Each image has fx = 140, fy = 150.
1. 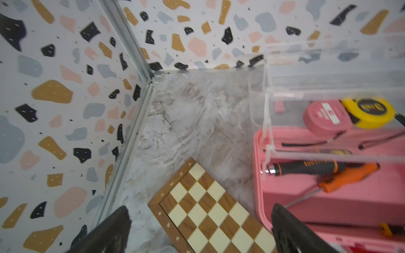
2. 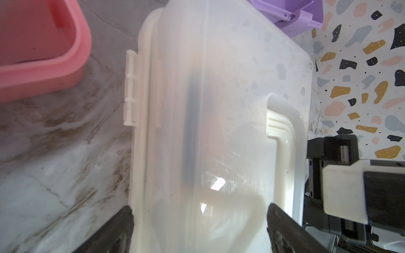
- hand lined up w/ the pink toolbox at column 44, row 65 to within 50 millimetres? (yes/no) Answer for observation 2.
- no
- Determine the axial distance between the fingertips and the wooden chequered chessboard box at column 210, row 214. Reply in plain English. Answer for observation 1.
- About 98 millimetres.
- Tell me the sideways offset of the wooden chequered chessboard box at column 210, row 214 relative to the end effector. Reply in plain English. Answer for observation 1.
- Roughly 19 millimetres to the right for the wooden chequered chessboard box at column 210, row 214.
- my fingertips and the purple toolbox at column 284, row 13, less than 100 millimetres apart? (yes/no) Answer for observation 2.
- no
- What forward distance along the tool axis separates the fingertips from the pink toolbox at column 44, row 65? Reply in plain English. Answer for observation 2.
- 18 millimetres from the fingertips.
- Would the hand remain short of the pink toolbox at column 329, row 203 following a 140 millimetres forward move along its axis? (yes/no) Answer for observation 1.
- no
